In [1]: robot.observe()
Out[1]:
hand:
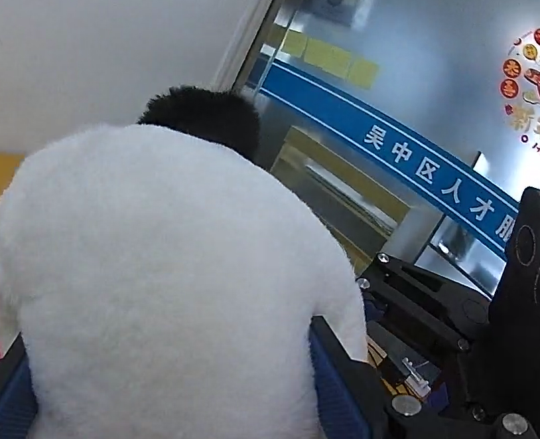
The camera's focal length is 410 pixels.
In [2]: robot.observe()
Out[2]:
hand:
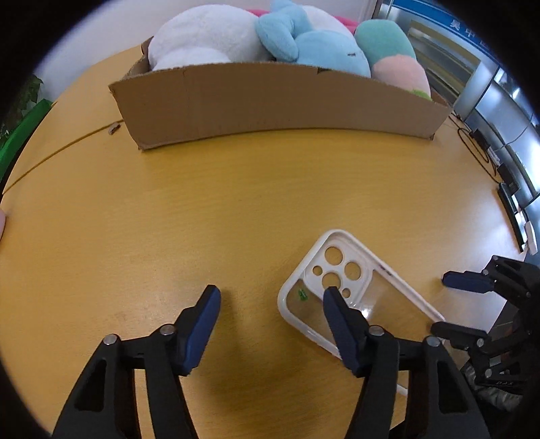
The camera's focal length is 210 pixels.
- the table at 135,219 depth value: 0.155 metres.
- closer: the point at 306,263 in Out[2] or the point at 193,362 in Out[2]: The point at 193,362 in Out[2].
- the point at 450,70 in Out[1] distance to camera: 0.834 metres.
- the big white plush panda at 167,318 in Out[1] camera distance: 0.085 metres.
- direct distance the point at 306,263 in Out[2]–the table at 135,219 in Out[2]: 0.152 metres.
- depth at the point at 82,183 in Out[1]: 0.096 metres.
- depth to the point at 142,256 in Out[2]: 0.143 metres.
